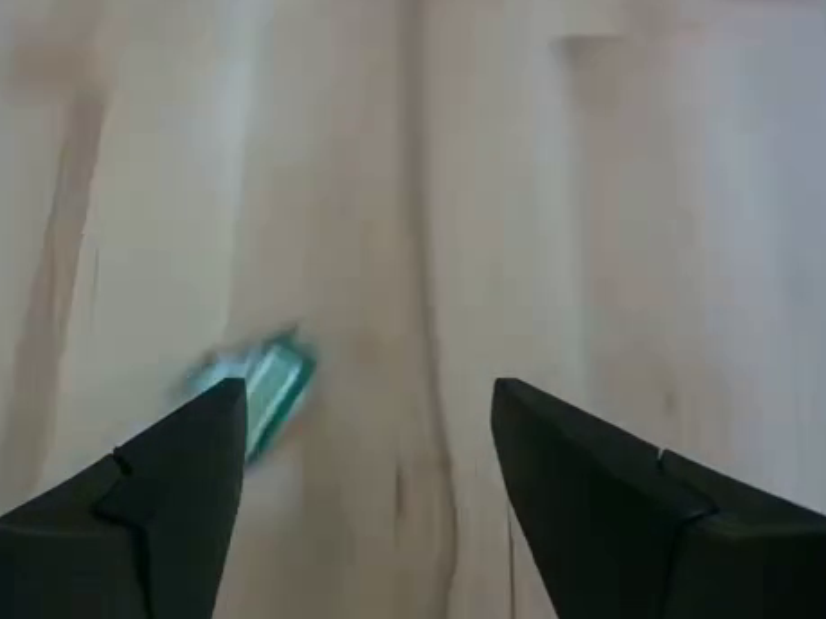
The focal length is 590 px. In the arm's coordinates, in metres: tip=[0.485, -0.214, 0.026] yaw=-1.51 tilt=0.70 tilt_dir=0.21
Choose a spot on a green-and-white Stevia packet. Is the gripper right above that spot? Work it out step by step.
Green-and-white Stevia packet: at (263, 389)
Going straight down, the gripper lands at: (388, 432)
Offset right in the picture ~ -0.027 m
Offset up in the picture ~ 0.009 m
Picture right, in the arm's axes = (cos(yaw), sin(yaw)) = (cos(-1.51), sin(-1.51)) = (0.061, -0.998)
Picture up, in the arm's axes = (-sin(yaw), cos(yaw)) = (0.998, 0.061)
Move = offset right * picture right + offset up * picture up = -0.027 * (0.061, -0.998) + 0.009 * (0.998, 0.061) = (0.007, 0.027) m
Goal = tip + move = (0.485, -0.214) + (0.007, 0.027) = (0.492, -0.187) m
Length of the move = sqrt(0.007**2 + 0.027**2) = 0.028 m
Lined up (within 0.02 m)? 0.028 >= 0.02, so no
